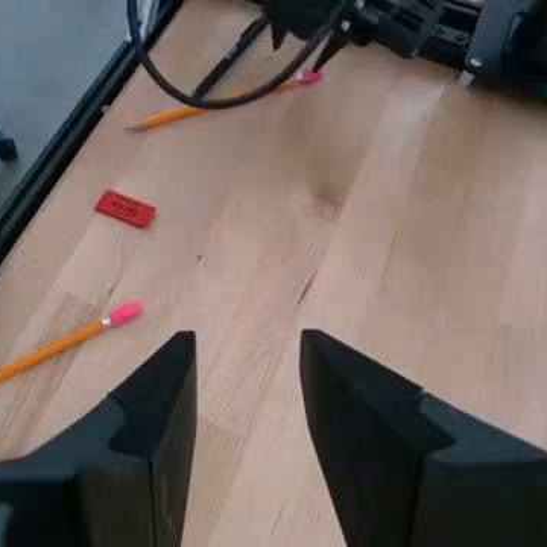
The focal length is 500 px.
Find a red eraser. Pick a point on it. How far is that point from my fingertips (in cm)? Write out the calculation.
Where the fingertips would meet: at (255, 355), depth ≈ 10.9 cm
Red eraser: at (119, 205), depth ≈ 41.9 cm
Ahead = object depth - fingertip depth = 41.9 - 10.9 = 31.0 cm
Right of the fingertips ≈ -8.5 cm
Down from the fingertips ≈ -7.4 cm
Straight-line distance = sqrt(ahead^2 + right^2 + down^2) = sqrt(31.0^2 + (-8.5)^2 + (-7.4)^2) = 33.0 cm
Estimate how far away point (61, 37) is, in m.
1.658
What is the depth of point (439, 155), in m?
0.449
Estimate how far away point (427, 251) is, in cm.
40.8
